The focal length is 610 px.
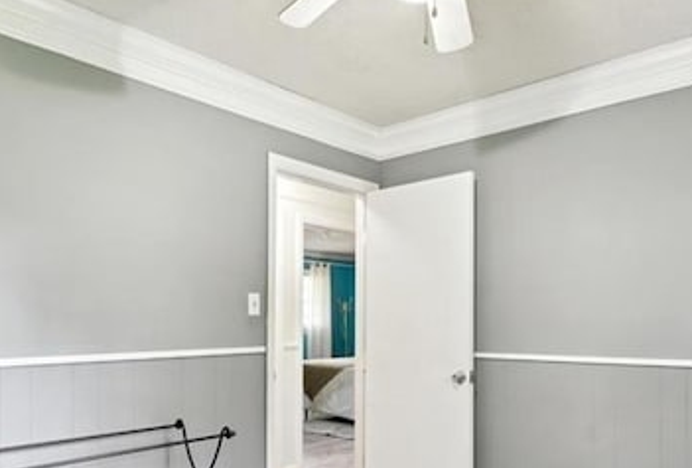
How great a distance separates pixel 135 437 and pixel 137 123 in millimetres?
1388

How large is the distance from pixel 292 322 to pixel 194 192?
2248 mm

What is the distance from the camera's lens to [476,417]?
3.45m

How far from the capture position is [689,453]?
279 centimetres

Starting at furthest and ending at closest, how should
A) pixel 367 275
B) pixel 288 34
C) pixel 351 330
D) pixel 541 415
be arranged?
pixel 351 330, pixel 367 275, pixel 541 415, pixel 288 34

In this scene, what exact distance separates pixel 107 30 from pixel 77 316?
3.96 feet

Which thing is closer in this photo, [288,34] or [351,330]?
[288,34]

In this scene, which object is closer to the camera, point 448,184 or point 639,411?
point 639,411

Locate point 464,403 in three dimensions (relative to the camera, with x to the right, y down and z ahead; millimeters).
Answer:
(637, 934, 3355)

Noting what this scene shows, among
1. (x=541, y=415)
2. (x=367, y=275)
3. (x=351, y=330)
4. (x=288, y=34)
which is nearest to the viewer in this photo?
(x=288, y=34)

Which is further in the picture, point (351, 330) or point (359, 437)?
point (351, 330)

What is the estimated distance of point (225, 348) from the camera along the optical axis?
2.98 m

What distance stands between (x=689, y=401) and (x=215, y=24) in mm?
2644

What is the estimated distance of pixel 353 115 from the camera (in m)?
3.74

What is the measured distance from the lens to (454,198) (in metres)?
3.52

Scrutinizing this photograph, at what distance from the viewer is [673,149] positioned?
298 centimetres

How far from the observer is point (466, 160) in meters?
3.69

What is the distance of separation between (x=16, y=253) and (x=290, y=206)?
9.18 ft

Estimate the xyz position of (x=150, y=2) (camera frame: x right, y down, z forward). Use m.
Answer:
(-0.78, -0.91, 2.44)

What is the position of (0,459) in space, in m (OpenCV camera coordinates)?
(-1.27, 0.83, 2.10)

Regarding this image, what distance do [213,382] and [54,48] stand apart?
5.34ft

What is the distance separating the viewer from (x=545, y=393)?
10.6ft

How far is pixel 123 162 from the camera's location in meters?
2.64
